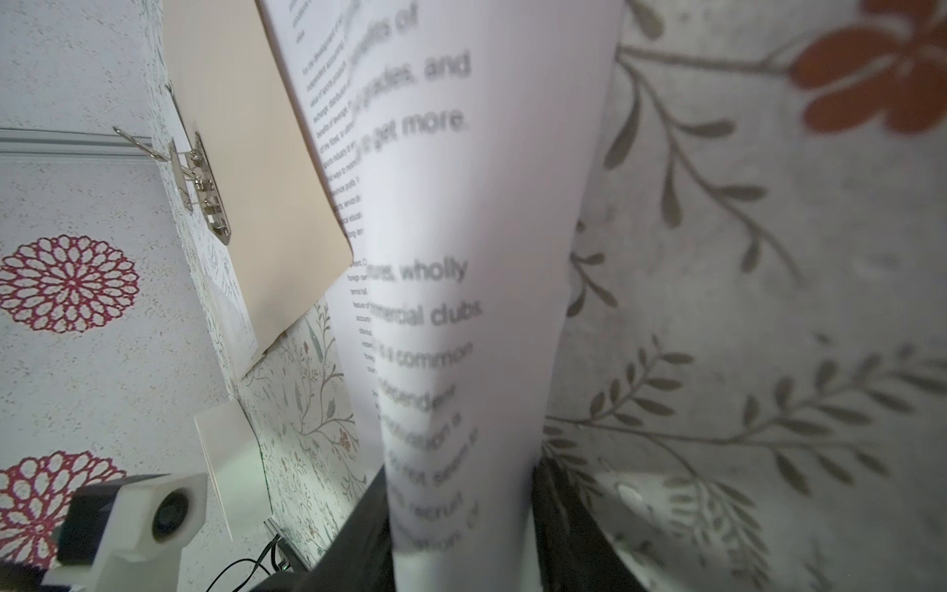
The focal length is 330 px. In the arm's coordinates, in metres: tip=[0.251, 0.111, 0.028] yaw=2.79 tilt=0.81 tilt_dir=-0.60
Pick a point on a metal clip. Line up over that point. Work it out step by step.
Metal clip: at (195, 173)
Spot straight below the gripper: (509, 441)
Gap right in the image ≈ -0.374 m
Gap up in the image ≈ 0.084 m
Image right, in the arm's axes = (cos(yaw), sin(yaw)) = (cos(2.79), sin(2.79)) = (-0.939, 0.344)
Image up, in the arm's axes = (-sin(yaw), cos(yaw)) = (-0.344, -0.939)
Move = gap right × image right + gap up × image up = -0.374 × (-0.939, 0.344) + 0.084 × (-0.344, -0.939) = (0.322, -0.208) m
Target = tip + move = (0.251, 0.111) + (0.322, -0.208) = (0.573, -0.097) m
Length of the move = √(0.322² + (-0.208)²) = 0.383 m
Already lined up (within 0.02 m)? 0.383 ≥ 0.02, so no
